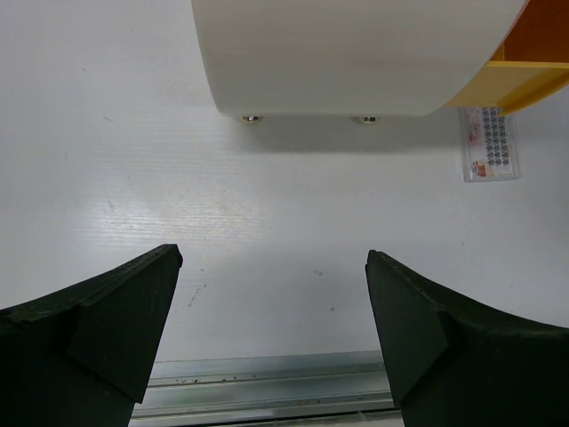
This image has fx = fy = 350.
What's the distance from my viewpoint to the cream box @ (356, 53), in inches? Number only.
7.6
Does the spot at pixel (50, 182) or the spot at pixel (368, 33) sit farther from the camera?
spot at pixel (50, 182)
Find the depth of the metal rail @ (266, 391). Give it in inches. Number only.
13.8
